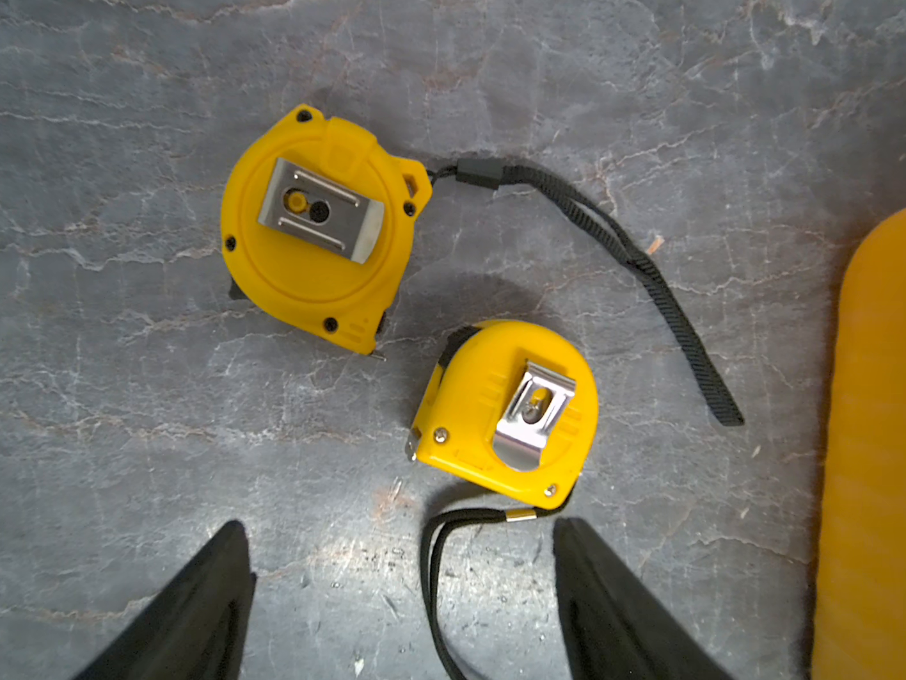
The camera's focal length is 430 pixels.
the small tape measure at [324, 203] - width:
2 inches
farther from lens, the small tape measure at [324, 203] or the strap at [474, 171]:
the strap
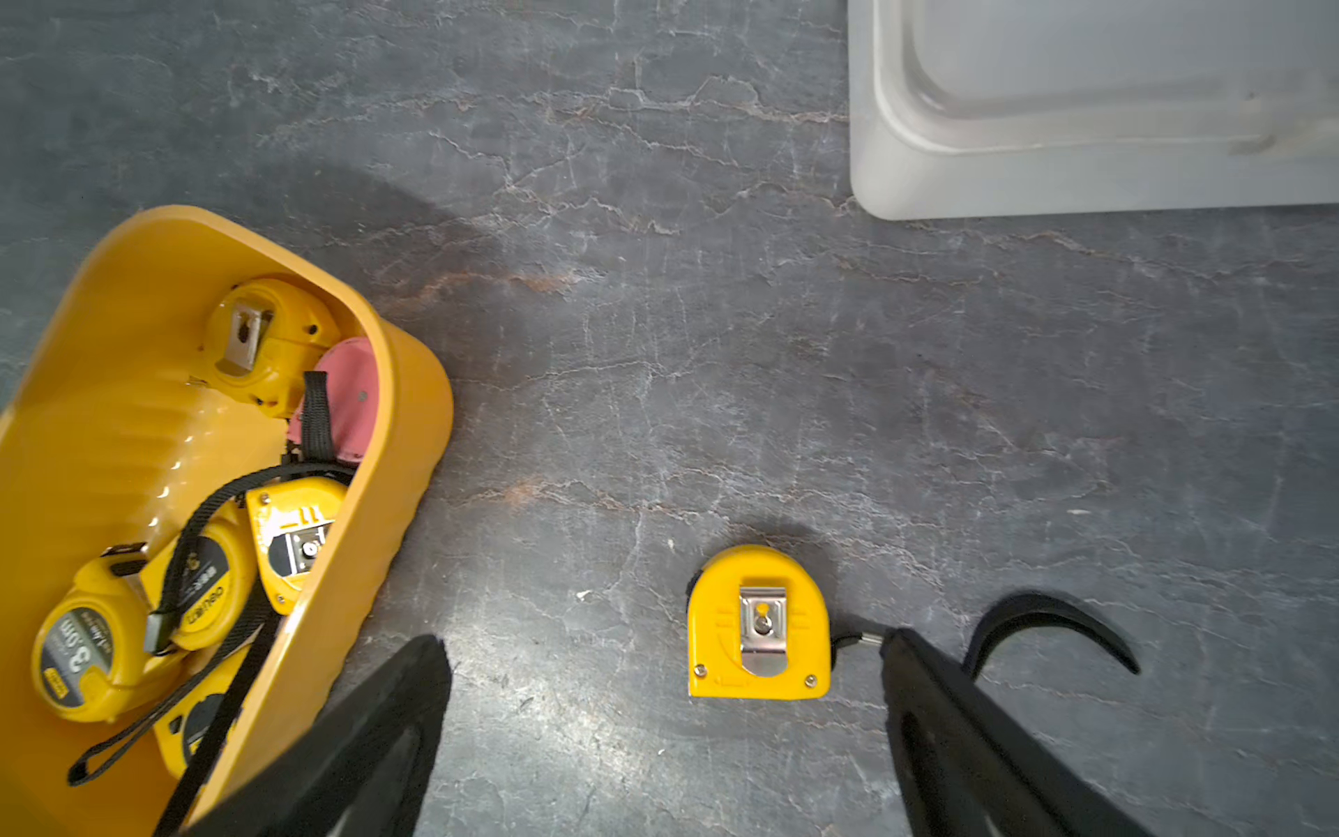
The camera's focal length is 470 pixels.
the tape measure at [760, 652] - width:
2 inches
